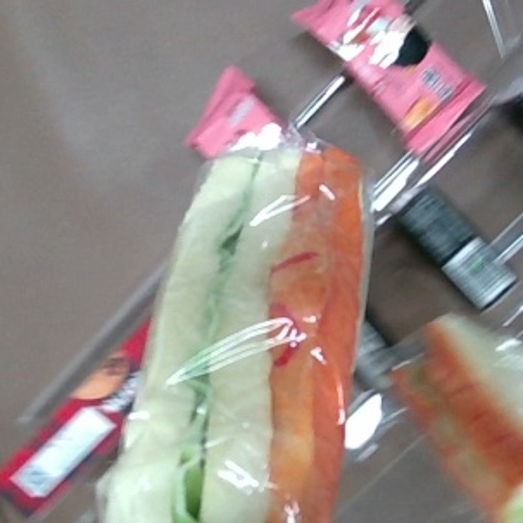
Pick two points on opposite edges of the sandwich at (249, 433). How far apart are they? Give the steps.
True size ≈ 4.5 cm
Opposite edges: (137, 399), (342, 462)
Size in pixels = sqrt((342 - 137)^2 + (462 - 399)^2) = 214 px
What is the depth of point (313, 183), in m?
0.18
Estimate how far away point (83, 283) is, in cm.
51.9
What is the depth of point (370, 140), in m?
0.49
